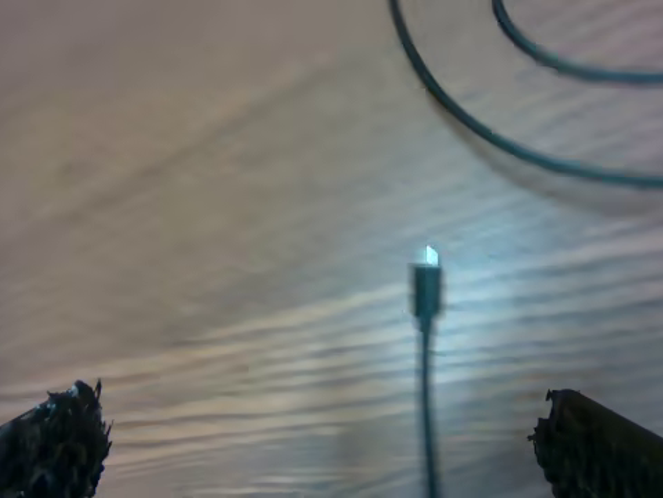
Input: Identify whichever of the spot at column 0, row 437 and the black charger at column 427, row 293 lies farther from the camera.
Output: the black charger at column 427, row 293
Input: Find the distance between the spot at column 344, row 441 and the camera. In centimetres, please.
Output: 19.1 centimeters
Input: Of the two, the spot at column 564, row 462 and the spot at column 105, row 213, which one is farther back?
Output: the spot at column 105, row 213
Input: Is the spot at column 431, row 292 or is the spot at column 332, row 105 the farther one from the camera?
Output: the spot at column 332, row 105
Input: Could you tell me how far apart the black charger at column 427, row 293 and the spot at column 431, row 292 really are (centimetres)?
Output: 0.2 centimeters
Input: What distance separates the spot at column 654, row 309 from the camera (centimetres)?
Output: 16.6 centimeters
